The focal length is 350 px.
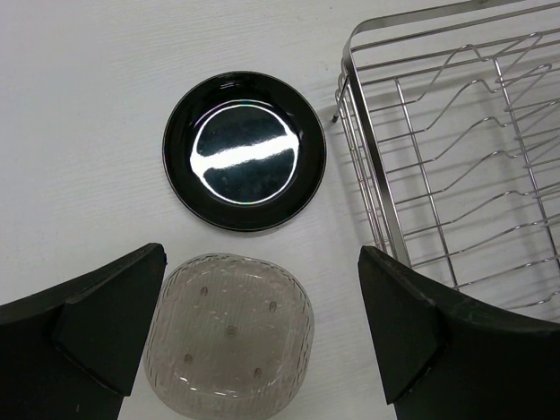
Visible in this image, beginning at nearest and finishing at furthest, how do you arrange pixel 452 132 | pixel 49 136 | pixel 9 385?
pixel 9 385
pixel 49 136
pixel 452 132

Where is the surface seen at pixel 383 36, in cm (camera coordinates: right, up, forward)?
(10.9, 18.2, 37.0)

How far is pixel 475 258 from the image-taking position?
1.191ft

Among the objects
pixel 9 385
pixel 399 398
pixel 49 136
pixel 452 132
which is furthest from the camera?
pixel 452 132

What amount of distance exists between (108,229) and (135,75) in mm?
150

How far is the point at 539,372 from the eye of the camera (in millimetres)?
52

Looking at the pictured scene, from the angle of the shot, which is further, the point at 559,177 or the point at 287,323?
the point at 559,177

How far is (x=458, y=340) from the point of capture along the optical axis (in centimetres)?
6.9

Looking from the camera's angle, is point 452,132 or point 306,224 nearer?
point 306,224

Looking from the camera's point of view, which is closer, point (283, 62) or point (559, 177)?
point (283, 62)

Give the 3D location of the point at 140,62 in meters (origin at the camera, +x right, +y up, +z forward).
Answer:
(-0.135, 0.143, 0.336)

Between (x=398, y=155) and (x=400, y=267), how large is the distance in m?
0.271

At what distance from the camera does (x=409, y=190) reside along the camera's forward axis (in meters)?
0.360

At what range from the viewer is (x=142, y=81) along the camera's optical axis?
1.098ft

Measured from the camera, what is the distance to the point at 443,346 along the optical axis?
7.5cm

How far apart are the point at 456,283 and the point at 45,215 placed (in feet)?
1.315

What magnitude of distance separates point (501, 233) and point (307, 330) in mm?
228

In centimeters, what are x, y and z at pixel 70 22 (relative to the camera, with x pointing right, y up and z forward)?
(-20.1, 18.0, 33.1)

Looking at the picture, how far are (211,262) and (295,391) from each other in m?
0.137

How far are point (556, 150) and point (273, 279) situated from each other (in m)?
0.340

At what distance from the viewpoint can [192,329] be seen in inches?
12.48

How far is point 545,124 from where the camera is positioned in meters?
0.388

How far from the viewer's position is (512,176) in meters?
0.377
